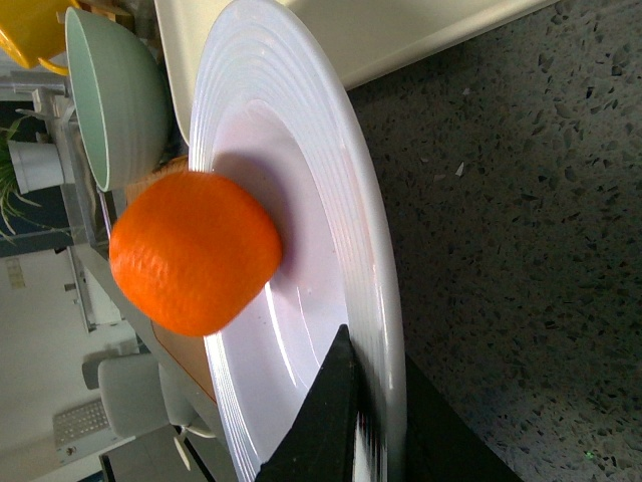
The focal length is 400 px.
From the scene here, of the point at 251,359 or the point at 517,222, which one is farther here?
the point at 251,359

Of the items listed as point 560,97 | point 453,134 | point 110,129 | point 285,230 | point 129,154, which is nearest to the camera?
point 560,97

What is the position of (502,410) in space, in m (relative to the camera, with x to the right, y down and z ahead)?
(0.058, 0.053, 0.127)

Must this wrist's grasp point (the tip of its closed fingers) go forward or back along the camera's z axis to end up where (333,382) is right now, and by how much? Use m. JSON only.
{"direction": "back", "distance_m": 0.022}

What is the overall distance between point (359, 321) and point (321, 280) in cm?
7.5

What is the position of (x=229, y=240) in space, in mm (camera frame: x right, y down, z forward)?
(-36, -2, 155)

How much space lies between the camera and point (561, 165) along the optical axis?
9.7cm

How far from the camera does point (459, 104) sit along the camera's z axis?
0.114 meters

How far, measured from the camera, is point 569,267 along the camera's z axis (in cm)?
10.0

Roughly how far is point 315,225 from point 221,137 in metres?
0.067

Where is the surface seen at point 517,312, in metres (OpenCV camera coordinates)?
(0.056, 0.019, 0.115)

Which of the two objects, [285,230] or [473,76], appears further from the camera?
[285,230]

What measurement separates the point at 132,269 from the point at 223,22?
0.093 metres

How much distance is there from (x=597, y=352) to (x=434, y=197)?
61mm

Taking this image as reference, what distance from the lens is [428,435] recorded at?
0.065 metres

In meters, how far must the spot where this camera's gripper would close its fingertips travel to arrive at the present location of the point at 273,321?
0.109

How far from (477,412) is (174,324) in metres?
0.118

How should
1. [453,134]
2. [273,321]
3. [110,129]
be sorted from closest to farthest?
[453,134] → [273,321] → [110,129]

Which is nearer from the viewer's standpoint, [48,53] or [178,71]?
[178,71]

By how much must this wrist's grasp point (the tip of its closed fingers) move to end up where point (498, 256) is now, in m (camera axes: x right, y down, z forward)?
(0.043, -0.019, 0.015)

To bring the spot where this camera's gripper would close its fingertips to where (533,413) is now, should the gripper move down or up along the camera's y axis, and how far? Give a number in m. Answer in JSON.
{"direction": "down", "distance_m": 0.027}

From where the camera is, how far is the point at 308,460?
2.35 inches

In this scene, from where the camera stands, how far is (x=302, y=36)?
8.1cm

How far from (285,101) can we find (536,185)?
72 millimetres

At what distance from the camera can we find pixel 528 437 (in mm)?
121

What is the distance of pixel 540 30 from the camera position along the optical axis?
0.309 ft

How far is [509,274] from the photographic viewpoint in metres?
0.114
